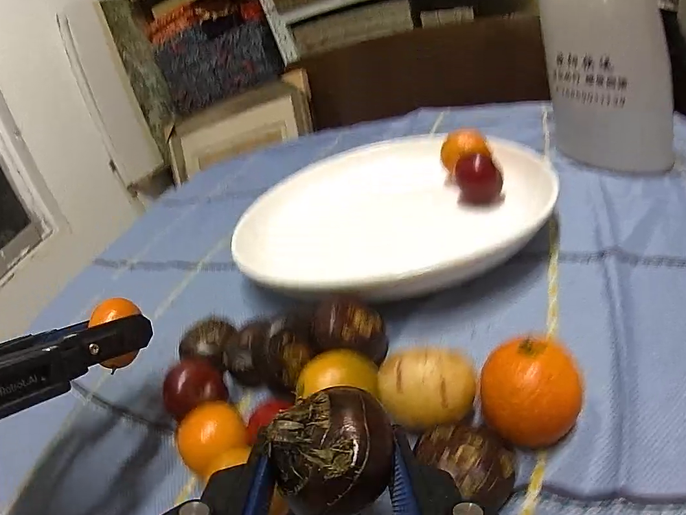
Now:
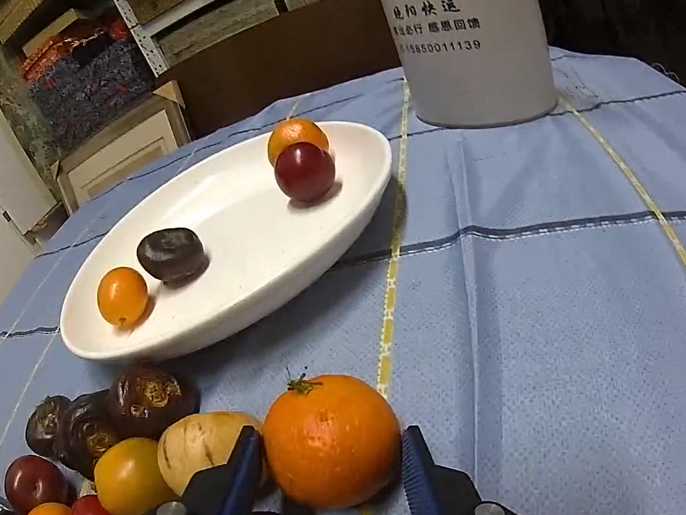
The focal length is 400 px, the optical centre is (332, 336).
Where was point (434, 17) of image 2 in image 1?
[591, 70]
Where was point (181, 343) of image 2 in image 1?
[393, 285]
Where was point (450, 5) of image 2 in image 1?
[606, 63]
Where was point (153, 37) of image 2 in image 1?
[288, 26]
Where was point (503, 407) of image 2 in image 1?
[639, 377]
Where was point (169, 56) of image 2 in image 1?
[301, 46]
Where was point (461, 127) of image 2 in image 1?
[596, 167]
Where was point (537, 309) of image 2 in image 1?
[661, 317]
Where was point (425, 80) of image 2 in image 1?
[572, 121]
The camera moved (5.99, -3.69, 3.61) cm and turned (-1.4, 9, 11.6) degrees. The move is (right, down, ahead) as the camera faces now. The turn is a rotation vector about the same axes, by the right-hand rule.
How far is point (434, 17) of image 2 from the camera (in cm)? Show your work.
Match in image 1: (591, 70)
Lens distortion: too large to triangulate
Depth by eye ~ 22.2 cm
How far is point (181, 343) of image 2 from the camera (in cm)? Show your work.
Match in image 1: (393, 285)
Lens distortion: too large to triangulate
Depth by eye ~ 16.8 cm
